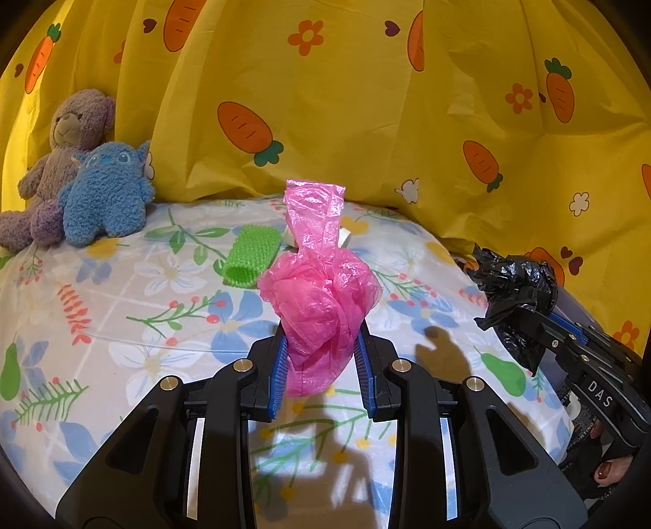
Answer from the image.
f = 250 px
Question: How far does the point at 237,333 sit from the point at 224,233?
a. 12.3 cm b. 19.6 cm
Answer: b

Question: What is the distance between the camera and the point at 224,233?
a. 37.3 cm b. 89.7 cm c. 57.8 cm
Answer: a

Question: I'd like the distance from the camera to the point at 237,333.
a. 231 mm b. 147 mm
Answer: a

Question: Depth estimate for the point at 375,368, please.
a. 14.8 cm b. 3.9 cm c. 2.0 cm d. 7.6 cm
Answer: d

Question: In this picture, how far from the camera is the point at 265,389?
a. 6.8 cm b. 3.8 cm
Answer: a

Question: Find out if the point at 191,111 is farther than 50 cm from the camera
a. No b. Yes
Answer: a

